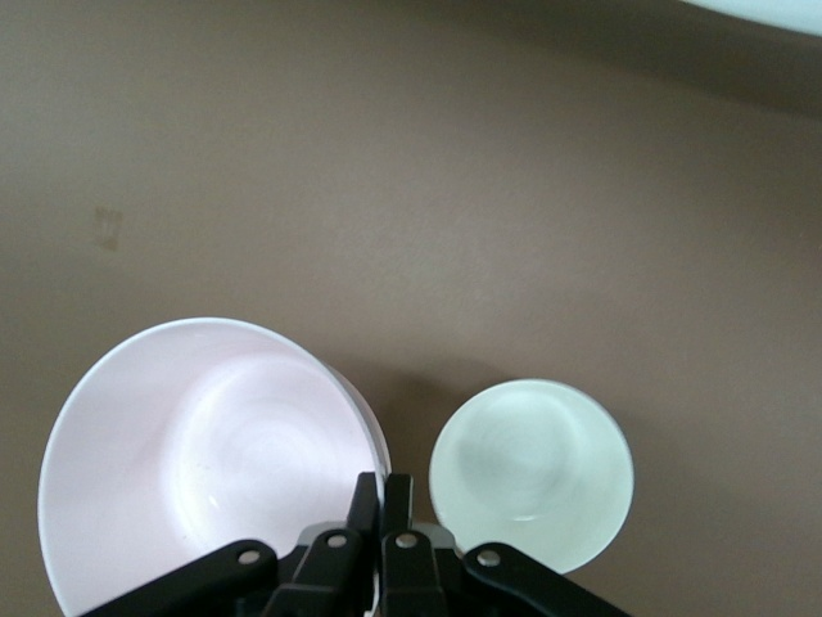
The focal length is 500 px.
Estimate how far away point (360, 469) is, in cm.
20.2
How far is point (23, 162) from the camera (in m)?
0.371
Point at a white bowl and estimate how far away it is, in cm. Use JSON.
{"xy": [529, 468], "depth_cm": 32.6}
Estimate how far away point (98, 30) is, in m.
0.364
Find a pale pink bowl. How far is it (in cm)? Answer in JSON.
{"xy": [212, 449], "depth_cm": 20.4}
